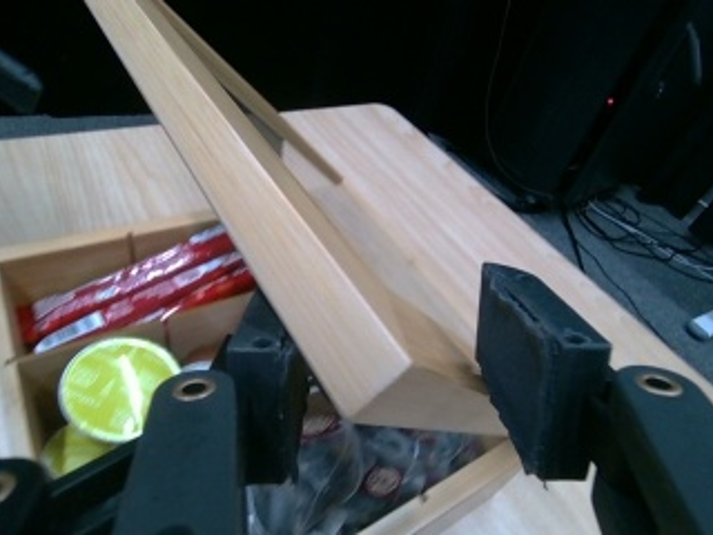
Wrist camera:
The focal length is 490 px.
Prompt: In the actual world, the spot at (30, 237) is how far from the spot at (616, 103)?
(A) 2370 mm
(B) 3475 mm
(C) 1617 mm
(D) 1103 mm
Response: C

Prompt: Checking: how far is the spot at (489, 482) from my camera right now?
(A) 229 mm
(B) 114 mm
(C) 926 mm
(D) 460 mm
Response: A

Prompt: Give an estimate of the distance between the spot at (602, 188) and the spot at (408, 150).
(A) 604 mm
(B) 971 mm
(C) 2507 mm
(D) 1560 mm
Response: D

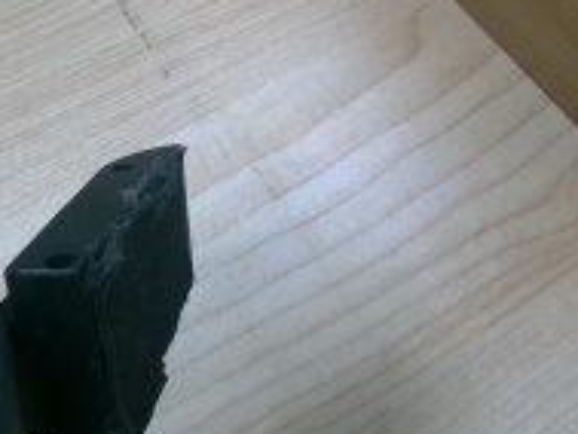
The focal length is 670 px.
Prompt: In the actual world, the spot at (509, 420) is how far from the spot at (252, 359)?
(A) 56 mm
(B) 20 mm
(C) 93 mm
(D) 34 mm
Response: A

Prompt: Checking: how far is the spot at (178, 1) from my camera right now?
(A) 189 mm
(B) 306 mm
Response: A

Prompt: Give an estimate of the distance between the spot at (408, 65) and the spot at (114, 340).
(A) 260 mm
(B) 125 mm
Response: B

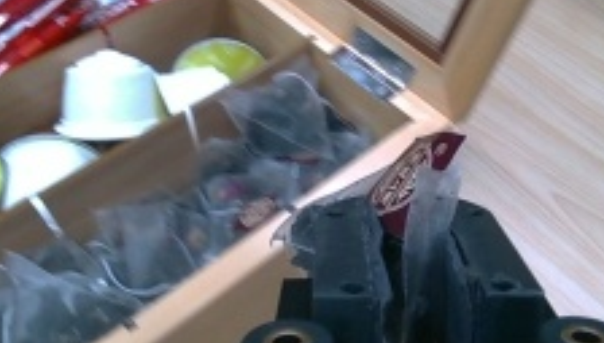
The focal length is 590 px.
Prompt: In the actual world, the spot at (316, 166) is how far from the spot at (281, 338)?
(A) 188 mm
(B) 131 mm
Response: A

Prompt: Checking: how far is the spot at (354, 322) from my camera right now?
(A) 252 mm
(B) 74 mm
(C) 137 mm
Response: B

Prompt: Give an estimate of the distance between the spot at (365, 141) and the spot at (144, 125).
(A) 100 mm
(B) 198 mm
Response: A

